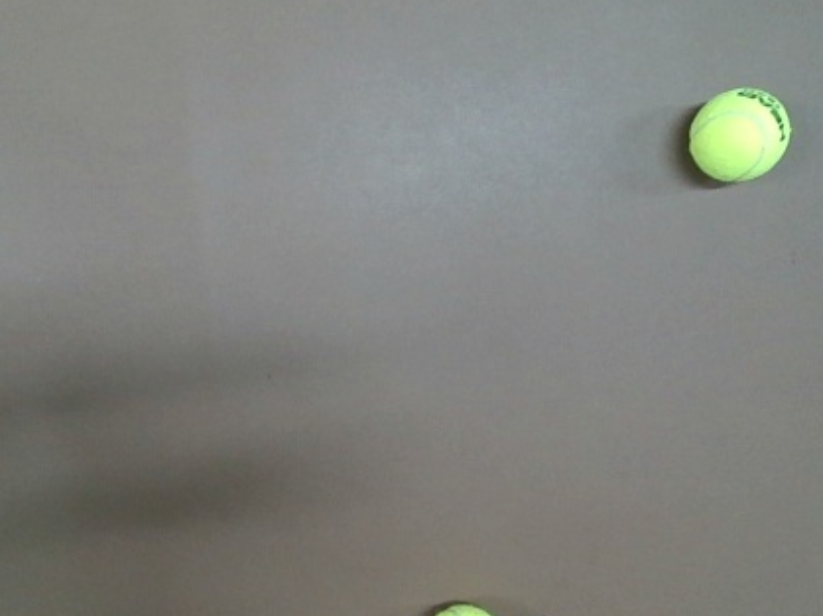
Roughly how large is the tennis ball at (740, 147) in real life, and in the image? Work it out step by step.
Real span ~ 6.4 cm
Opposite edges: (740, 89), (740, 180)
Span in the image = 180 - 89 = 91 px
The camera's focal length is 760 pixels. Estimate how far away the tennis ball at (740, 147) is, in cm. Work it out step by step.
Distance = focal length * real span / span in the image = 760 * 6.4 / 91 = 53.5 cm
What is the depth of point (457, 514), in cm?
64.4
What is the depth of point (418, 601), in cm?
65.7
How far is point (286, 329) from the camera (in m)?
0.620
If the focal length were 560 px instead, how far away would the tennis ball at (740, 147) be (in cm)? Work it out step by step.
Distance = focal length * real span / span in the image = 560 * 6.4 / 91 = 39.4 cm
